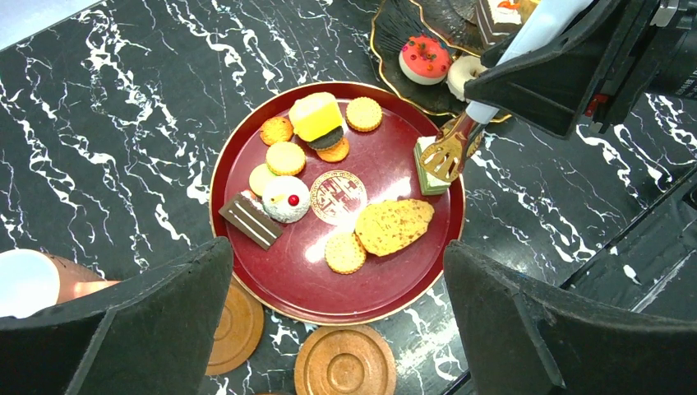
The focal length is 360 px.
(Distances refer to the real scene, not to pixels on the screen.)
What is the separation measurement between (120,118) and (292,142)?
0.770 feet

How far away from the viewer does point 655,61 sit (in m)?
0.179

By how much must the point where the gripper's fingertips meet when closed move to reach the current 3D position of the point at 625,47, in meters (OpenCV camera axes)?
(0.146, -0.095, 0.028)

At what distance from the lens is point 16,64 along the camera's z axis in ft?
1.610

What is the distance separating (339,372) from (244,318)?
0.390 feet

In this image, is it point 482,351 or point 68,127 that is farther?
point 68,127

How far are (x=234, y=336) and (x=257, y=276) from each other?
6.8cm

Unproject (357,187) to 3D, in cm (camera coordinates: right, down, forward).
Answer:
(2.0, -1.7, 44.5)

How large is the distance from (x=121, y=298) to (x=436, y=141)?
0.941 feet

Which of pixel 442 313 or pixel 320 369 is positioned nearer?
pixel 320 369

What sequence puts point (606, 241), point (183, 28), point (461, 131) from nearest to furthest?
point (461, 131) → point (606, 241) → point (183, 28)

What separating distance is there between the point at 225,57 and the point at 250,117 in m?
0.125

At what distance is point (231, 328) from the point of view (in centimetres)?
39.0

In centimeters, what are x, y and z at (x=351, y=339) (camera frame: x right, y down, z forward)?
(1.0, 15.2, 39.0)

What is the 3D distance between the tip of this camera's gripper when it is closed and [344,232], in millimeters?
267

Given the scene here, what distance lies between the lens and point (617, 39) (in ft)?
0.578

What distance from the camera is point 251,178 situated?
0.437 m

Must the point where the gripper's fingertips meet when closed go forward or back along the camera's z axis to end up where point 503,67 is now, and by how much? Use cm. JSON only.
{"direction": "forward", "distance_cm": 9.0}

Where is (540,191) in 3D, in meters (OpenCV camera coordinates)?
(0.255, -0.012, 0.454)

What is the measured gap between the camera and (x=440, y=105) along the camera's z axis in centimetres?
46.3

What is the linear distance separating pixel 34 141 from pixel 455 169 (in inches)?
20.67

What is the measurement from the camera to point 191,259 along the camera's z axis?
0.115 metres

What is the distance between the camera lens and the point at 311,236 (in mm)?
426

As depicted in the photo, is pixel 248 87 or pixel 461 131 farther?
pixel 248 87

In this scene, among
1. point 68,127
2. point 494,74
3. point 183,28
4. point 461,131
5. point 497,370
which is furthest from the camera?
point 183,28

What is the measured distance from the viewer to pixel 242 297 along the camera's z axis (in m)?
0.397

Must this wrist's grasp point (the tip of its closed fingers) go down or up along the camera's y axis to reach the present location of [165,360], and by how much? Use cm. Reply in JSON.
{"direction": "down", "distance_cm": 2.5}
